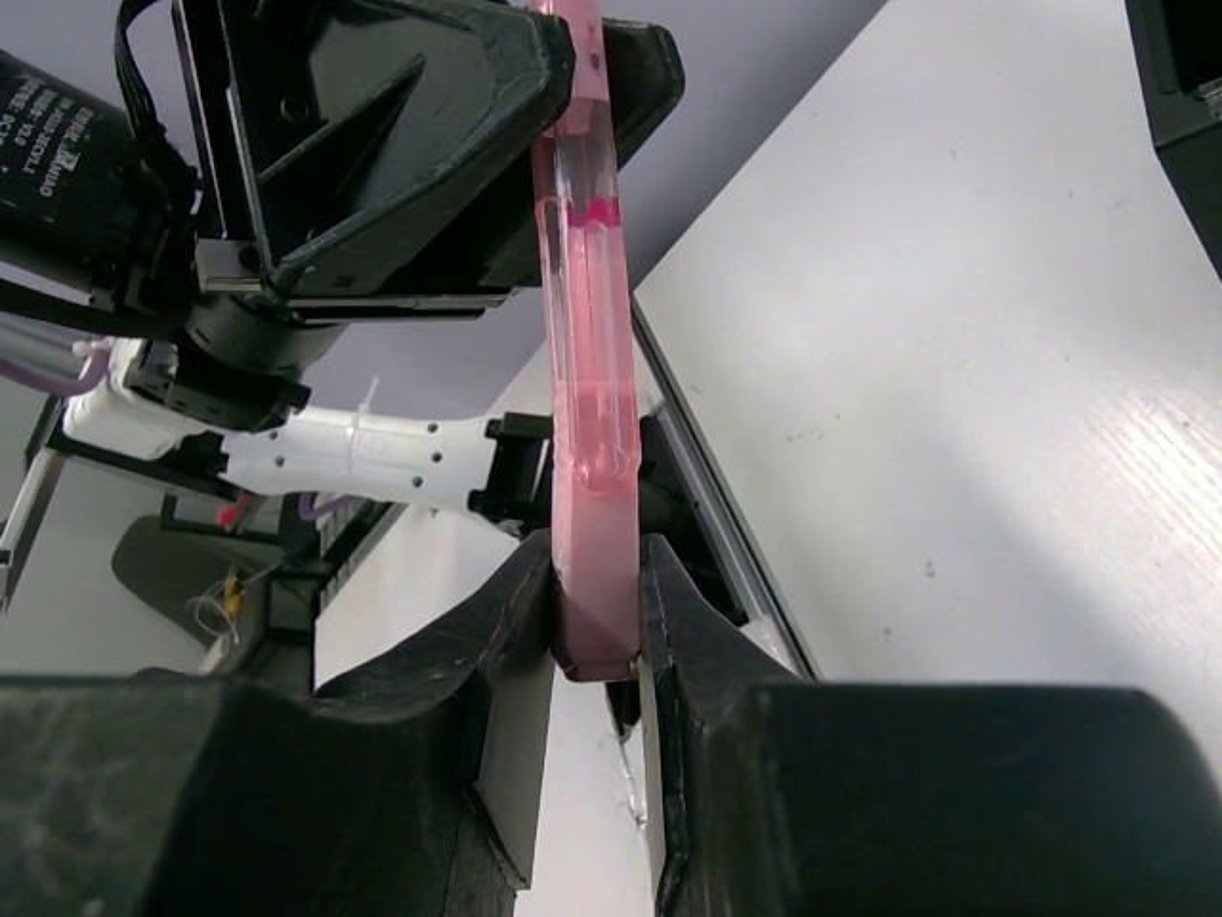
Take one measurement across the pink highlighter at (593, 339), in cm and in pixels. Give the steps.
True size ≈ 1.4 cm
Edge pixels: (548, 341), (630, 338)
Apparent size = √((630 - 548)² + (341 - 338)²) = 82 px
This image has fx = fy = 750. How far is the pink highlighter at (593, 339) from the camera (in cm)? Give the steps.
Distance = focal length × true size / apparent size = 750 × 1.4 / 82 = 12.8 cm
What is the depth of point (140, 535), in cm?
242.0
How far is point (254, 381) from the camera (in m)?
0.28
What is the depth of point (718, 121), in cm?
64.6
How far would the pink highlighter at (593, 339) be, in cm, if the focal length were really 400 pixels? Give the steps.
Distance = focal length × true size / apparent size = 400 × 1.4 / 82 = 6.8 cm
